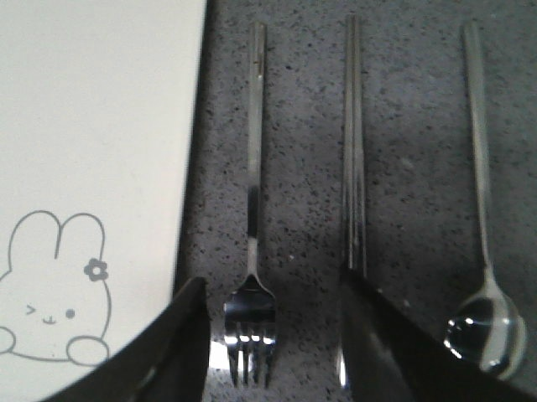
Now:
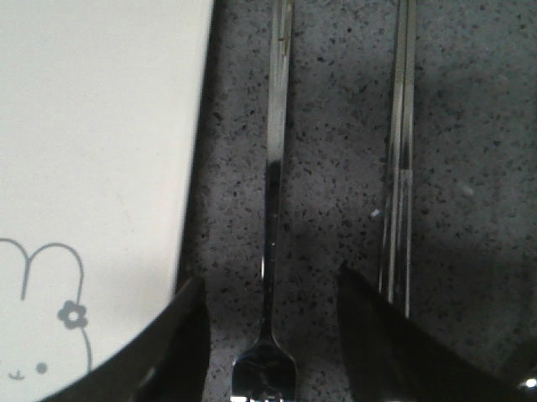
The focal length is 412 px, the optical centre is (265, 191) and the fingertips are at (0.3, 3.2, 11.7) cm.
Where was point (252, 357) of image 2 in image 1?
[240, 294]
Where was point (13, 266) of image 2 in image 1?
[49, 232]
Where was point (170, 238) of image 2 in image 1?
[174, 207]
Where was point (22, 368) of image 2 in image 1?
[54, 314]
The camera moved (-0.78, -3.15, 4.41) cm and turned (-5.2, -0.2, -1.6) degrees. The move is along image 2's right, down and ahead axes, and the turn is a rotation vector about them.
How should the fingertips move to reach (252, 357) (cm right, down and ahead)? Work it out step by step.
In image 1: (240, 294)
Lens distortion: small
Without the rotation = (240, 294) rotated by (5.2, 0.2, 1.6) degrees = (240, 254)
Disparity in y = 254 − 357 = -103 px
Pixels from centre = 254 − 191 = 63 px
Depth = (focal length × move down − pixels from centre × move ahead) / disparity = (412 × (-3.15) − 63 × 4.41) / (-103) = (-1297.8 − 277.83) / (-103) = -1575.63 / (-103) = 15.3 cm
Right of the camera = (x − centre x) × depth / focal length = (252 − 265) × 15.3 / 412 = -0.5 cm
Down from the camera = (y − centre y) × depth / focal length = (357 − 191) × 15.3 / 412 = 6.2 cm
From the fingertips = (right, down, depth) − fingertips = (-0.5, 6.2, 15.3) − (0.3, 3.2, 11.7) = (-0.8, 3.0, 3.6) cm
Between the fingers? no
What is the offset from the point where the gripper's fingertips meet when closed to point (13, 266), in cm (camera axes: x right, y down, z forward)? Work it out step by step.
In image 1: (49, 232)
Lens distortion: small
Without the rotation = (49, 232) rotated by (5.2, 0.2, 1.6) degrees = (51, 188)
Disparity in y = 188 − 266 = -78 px
Pixels from centre = 188 − 191 = -3 px
Depth = (focal length × move down − pixels from centre × move ahead) / disparity = (412 × (-3.15) − (-3) × 4.41) / (-78) = (-1297.8 − (-13.23)) / (-78) = -1284.57 / (-78) = 16.5 cm
Right of the camera = (x − centre x) × depth / focal length = (13 − 265) × 16.5 / 412 = -10.1 cm
Down from the camera = (y − centre y) × depth / focal length = (266 − 191) × 16.5 / 412 = 3.0 cm
From the fingertips = (right, down, depth) − fingertips = (-10.1, 3.0, 16.5) − (0.3, 3.2, 11.7) = (-10.4, -0.2, 4.8) cm
Between the fingers? no
